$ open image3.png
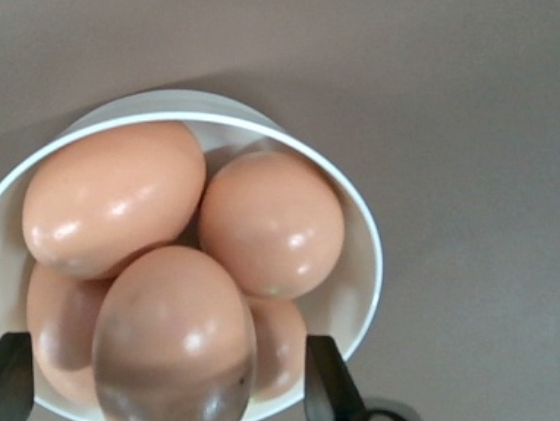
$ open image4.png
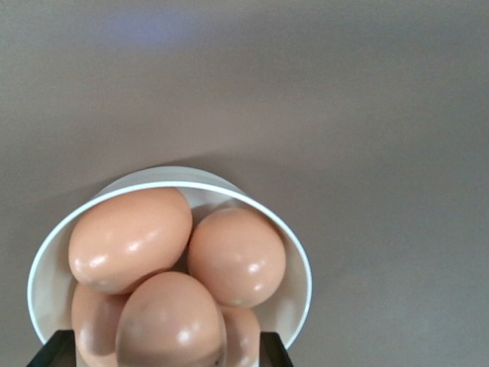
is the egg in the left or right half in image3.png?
left
